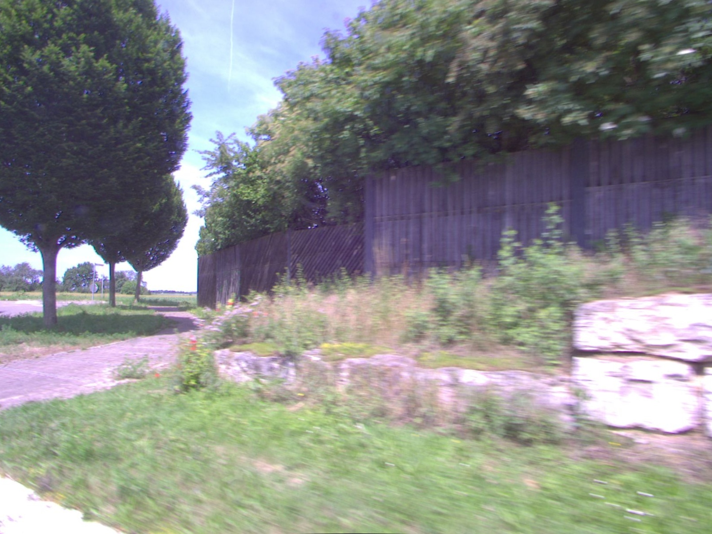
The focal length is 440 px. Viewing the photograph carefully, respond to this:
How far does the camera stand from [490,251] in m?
6.05

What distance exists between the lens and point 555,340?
3.94 m

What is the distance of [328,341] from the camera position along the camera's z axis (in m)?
5.17

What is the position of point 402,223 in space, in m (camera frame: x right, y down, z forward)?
(0.72, -0.64, 6.69)

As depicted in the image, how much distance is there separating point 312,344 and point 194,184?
1645 cm

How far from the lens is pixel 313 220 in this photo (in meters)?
13.3

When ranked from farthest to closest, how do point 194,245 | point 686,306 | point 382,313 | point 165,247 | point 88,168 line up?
point 194,245
point 165,247
point 88,168
point 382,313
point 686,306

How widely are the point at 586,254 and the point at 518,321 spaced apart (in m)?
1.63

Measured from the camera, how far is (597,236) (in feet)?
17.7

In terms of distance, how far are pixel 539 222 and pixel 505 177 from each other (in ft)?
2.46

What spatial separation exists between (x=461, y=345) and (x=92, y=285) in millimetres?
35153

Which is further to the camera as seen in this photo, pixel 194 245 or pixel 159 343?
pixel 194 245

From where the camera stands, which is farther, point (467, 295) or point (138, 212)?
point (138, 212)

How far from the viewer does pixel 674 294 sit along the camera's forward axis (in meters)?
3.39

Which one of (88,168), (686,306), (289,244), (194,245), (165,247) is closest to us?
(686,306)

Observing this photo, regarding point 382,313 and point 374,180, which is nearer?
point 382,313

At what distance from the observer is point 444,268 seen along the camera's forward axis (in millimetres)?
6298

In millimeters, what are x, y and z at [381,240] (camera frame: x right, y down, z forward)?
(398, -391, 6837)

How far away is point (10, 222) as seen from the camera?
1026 cm

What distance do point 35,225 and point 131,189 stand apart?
88.3 inches

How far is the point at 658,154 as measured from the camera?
5.17 metres

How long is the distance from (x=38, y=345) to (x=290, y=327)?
7534 mm

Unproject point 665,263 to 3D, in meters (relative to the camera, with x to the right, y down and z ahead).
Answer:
(2.83, -0.03, 4.01)
